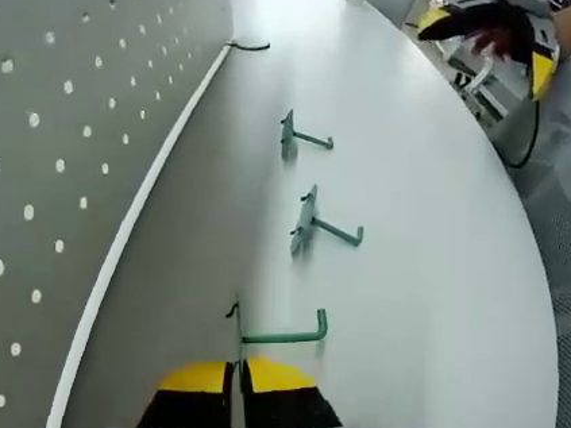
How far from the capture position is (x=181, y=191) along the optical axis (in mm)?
187

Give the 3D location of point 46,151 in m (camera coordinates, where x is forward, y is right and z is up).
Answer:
(0.082, -0.093, 0.027)

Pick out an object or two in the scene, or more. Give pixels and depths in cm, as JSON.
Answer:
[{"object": "worktop", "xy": [431, 303], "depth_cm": 15.6}, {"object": "white table", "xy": [431, 249], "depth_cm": 18.1}, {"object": "green hook", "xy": [285, 336], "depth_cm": 13.7}]

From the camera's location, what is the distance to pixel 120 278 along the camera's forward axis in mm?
142

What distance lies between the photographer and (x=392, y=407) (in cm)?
11.8

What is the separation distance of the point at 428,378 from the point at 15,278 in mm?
206

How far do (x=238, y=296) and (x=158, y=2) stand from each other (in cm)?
20.0

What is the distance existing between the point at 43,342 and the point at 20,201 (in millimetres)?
66

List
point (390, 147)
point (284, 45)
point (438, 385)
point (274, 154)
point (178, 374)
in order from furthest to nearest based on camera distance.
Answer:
point (284, 45)
point (390, 147)
point (274, 154)
point (438, 385)
point (178, 374)

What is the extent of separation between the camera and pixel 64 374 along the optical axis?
9.5 cm

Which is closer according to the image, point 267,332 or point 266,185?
point 267,332

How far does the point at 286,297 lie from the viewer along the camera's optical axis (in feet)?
0.493

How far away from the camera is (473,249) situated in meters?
0.185

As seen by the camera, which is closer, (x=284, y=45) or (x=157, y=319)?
(x=157, y=319)

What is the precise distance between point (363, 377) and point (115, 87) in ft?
0.665

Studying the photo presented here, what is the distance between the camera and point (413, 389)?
124 mm

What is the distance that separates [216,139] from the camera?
0.733 feet

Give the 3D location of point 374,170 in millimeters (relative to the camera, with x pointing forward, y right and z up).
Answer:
(219, 72, 34)
